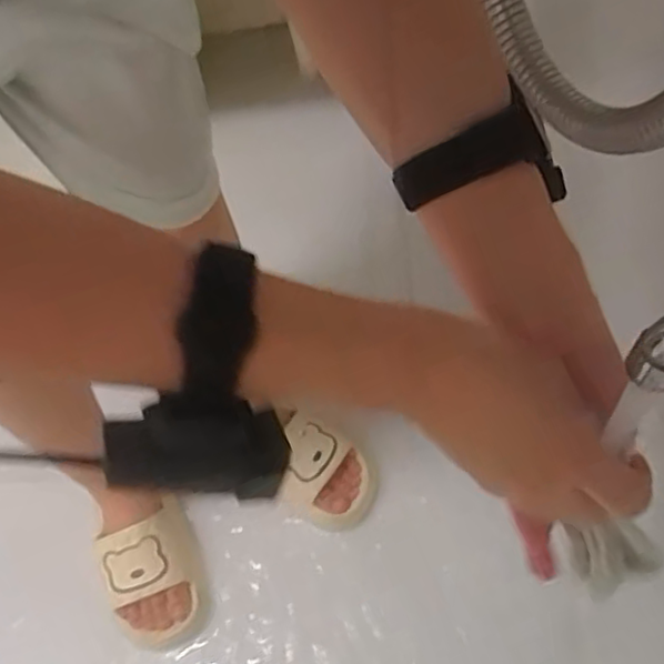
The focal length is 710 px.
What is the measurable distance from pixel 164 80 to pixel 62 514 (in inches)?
36.56

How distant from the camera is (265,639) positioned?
773mm

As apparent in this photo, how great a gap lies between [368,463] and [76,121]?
50.6 centimetres

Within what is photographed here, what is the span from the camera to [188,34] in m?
0.510

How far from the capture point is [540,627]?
718mm

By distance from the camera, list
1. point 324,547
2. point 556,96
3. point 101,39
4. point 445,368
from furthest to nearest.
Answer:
1. point 324,547
2. point 101,39
3. point 445,368
4. point 556,96

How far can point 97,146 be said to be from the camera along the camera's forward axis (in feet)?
1.621

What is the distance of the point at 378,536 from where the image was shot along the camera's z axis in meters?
0.819

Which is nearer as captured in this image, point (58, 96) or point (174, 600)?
point (58, 96)

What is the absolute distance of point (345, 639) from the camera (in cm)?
76.1

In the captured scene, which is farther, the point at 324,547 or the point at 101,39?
the point at 324,547

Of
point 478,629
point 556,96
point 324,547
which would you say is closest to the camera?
point 556,96

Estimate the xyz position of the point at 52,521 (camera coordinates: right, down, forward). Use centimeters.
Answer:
(-45.6, 31.5, 121.6)

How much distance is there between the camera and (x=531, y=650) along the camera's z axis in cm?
71.2

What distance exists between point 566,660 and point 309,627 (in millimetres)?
272

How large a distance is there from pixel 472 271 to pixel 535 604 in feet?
1.731

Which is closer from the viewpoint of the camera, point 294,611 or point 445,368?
point 445,368

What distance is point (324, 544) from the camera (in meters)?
0.825

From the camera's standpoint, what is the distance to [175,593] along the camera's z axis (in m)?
0.792

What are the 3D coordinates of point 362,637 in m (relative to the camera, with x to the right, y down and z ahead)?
(0.035, 0.332, 0.761)

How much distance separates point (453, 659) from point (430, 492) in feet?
0.601

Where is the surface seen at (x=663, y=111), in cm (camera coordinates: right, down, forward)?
(9.0, -6.0, 18.9)

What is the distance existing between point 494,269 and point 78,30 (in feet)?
0.974
